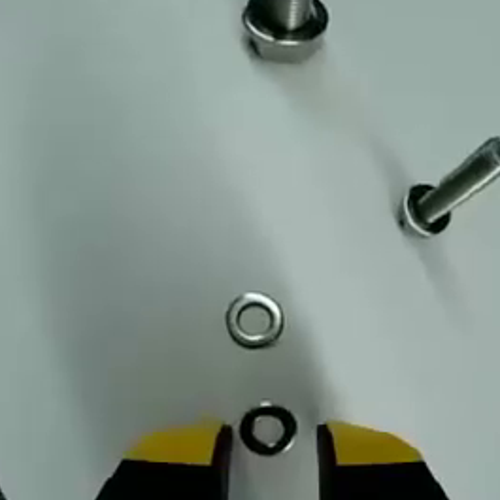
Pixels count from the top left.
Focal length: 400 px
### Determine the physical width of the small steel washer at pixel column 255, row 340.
1.9 centimetres

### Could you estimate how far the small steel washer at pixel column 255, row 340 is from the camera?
13.3 centimetres

